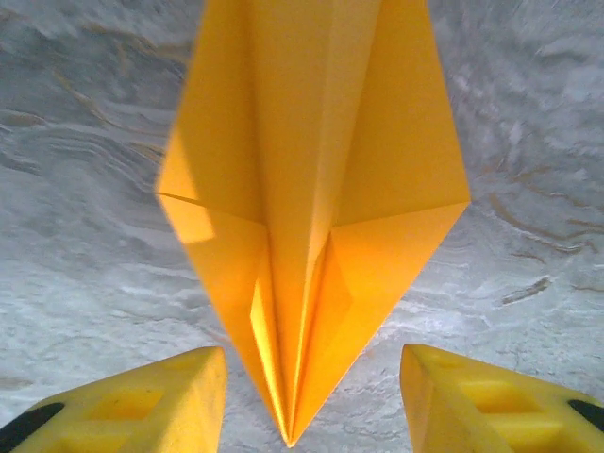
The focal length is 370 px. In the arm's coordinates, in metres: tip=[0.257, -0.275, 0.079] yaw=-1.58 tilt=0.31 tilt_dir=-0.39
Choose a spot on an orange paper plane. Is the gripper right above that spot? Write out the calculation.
Orange paper plane: at (313, 186)
Where the gripper would land: (298, 309)
Offset right in the image ≈ 0.004 m
Offset up in the image ≈ 0.043 m
Image right, in the arm's axes = (cos(yaw), sin(yaw)) = (cos(-1.58), sin(-1.58)) = (-0.009, -1.000)
Image up, in the arm's axes = (-sin(yaw), cos(yaw)) = (1.000, -0.009)
Move = offset right * image right + offset up * image up = 0.004 * (-0.009, -1.000) + 0.043 * (1.000, -0.009) = (0.043, -0.004) m
New position = tip + move = (0.257, -0.275) + (0.043, -0.004) = (0.300, -0.279) m
Length of the move = sqrt(0.043^2 + (-0.004)^2) = 0.043 m
Lined up (within 0.02 m)? 0.043 >= 0.02, so no
